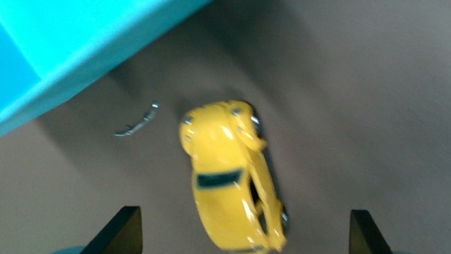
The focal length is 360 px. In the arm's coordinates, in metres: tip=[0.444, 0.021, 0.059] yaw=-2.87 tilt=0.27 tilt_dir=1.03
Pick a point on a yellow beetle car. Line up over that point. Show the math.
Yellow beetle car: pixel (244, 216)
Where the gripper would land: (271, 167)
Offset right in the image ≈ -0.012 m
Offset up in the image ≈ -0.022 m
Image right, in the arm's axes = (cos(yaw), sin(yaw)) = (cos(-2.87), sin(-2.87)) = (-0.963, -0.268)
Image up, in the arm's axes = (-sin(yaw), cos(yaw)) = (0.268, -0.963)
Move = offset right × image right + offset up × image up = -0.012 × (-0.963, -0.268) + (-0.022) × (0.268, -0.963) = (0.006, 0.024) m
Target = tip + move = (0.444, 0.021) + (0.006, 0.024) = (0.450, 0.045) m
Length of the move = √(0.006² + 0.024²) = 0.025 m
Lined up before moving (within 0.02 m)? 0.025 ≥ 0.02, so no
